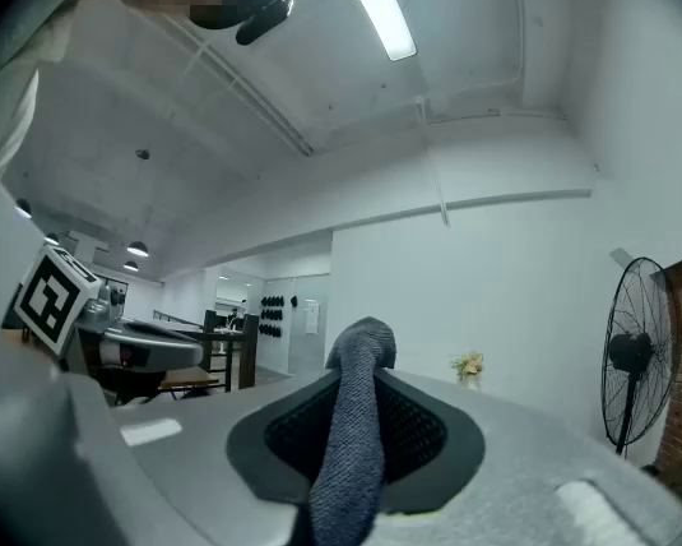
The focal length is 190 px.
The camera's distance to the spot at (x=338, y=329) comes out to 5.0 ft.
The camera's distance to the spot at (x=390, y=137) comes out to 5.7 ft.
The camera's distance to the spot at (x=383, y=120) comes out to 5.6 ft.
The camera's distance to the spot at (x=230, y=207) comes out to 10.7 ft.
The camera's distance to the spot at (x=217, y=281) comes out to 13.8 ft.
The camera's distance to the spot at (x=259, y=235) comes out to 8.0 ft.
